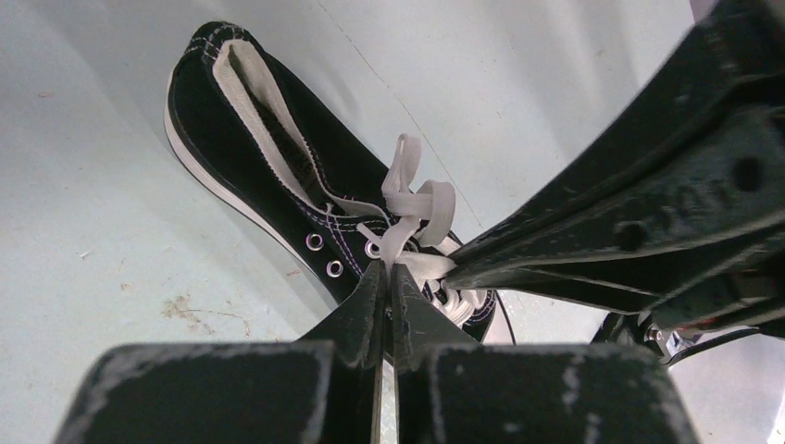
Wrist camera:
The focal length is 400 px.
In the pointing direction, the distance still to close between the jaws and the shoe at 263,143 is 1.4 in.
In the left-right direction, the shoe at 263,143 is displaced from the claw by 1.8 in to the left.
